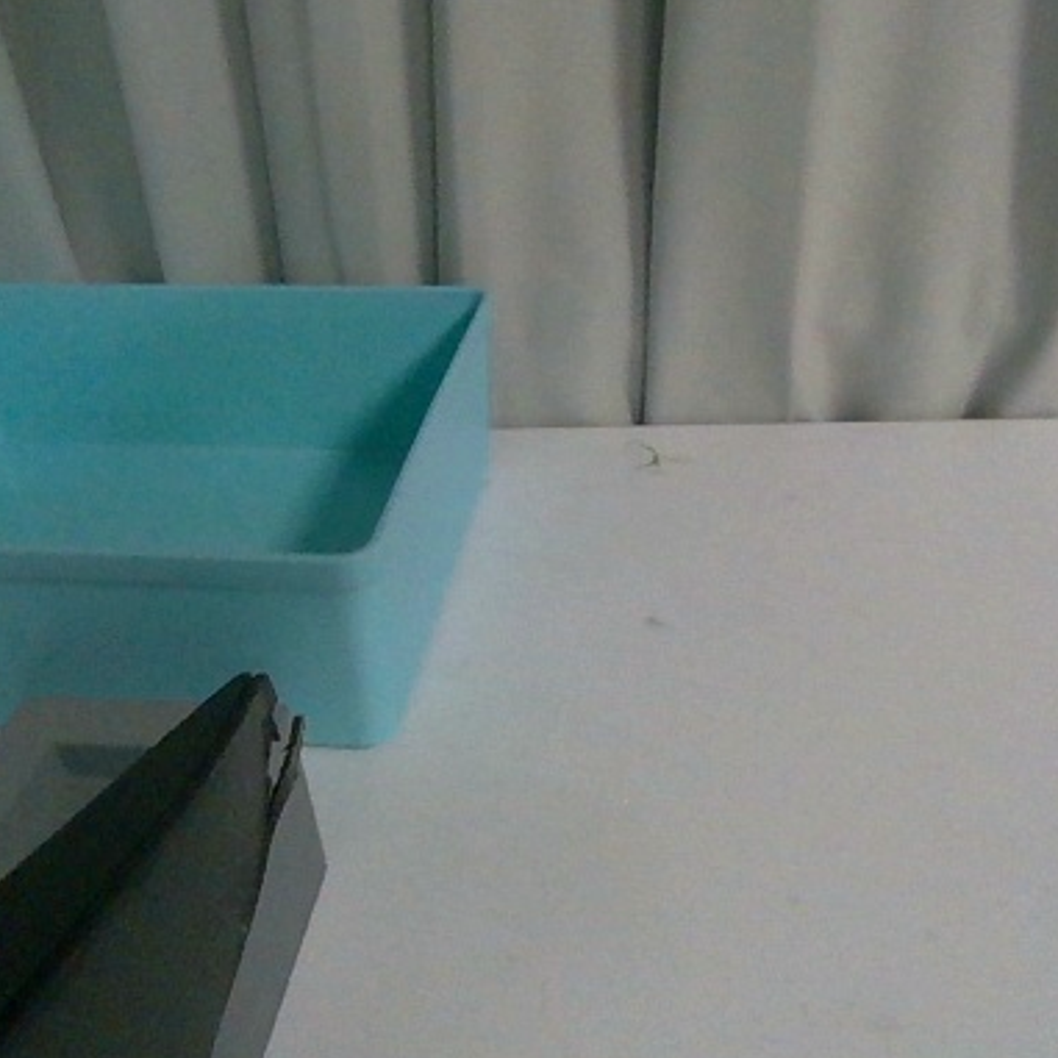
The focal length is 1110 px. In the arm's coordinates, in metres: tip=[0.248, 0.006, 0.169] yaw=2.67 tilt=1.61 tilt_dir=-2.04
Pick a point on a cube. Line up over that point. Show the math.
Cube: at (20, 759)
Where the gripper would land: below the image
Offset right in the image ≈ -0.189 m
Offset up in the image ≈ 0.174 m
Image right, in the arm's axes = (cos(yaw), sin(yaw)) = (cos(2.67), sin(2.67)) = (-0.891, 0.454)
Image up, in the arm's axes = (-sin(yaw), cos(yaw)) = (-0.454, -0.891)
Move = offset right × image right + offset up × image up = -0.189 × (-0.891, 0.454) + 0.174 × (-0.454, -0.891) = (0.089, -0.241) m
Target = tip + move = (0.248, 0.006) + (0.089, -0.241) = (0.337, -0.235) m
Length of the move = √(0.089² + (-0.241)²) = 0.257 m
Already lined up (within 0.02 m)? 0.257 ≥ 0.02, so no
